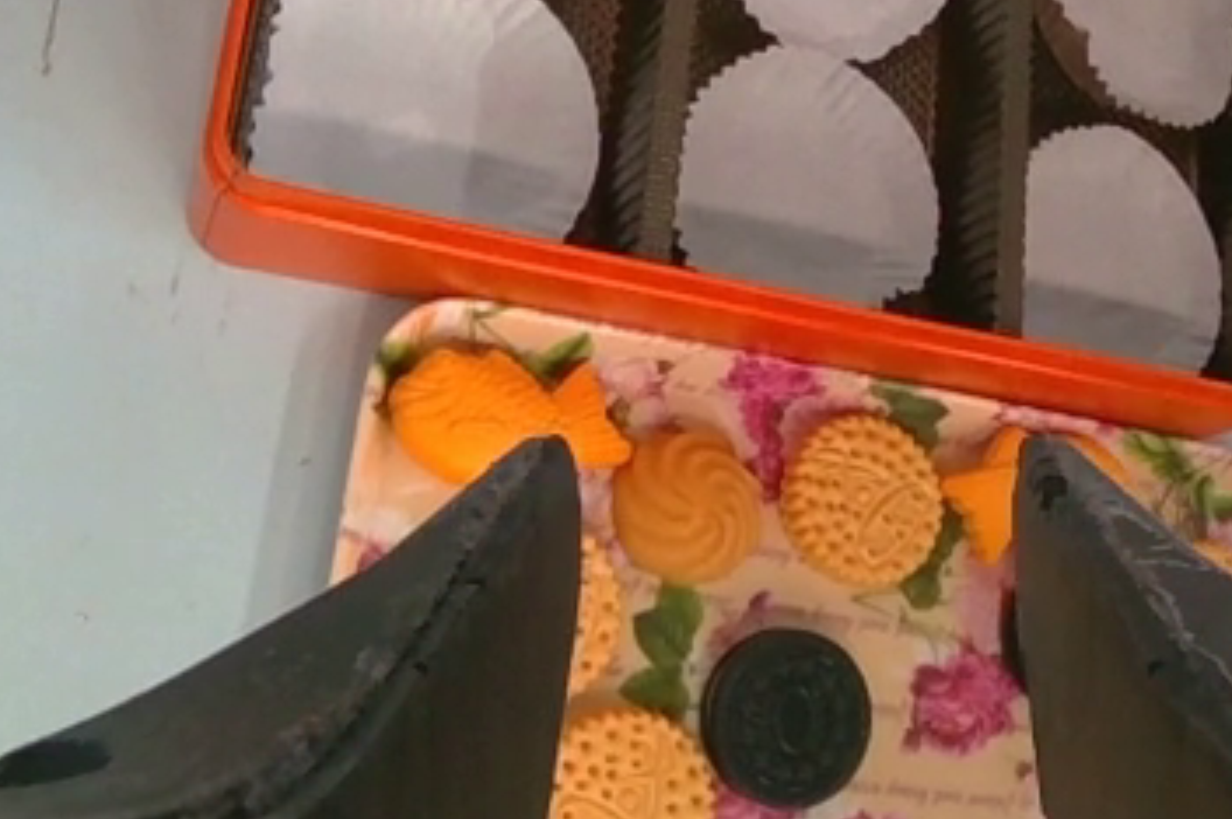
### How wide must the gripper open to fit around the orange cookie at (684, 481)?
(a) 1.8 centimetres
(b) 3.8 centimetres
(b) 3.8 centimetres

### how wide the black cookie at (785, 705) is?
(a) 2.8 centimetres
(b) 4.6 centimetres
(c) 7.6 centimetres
(b) 4.6 centimetres

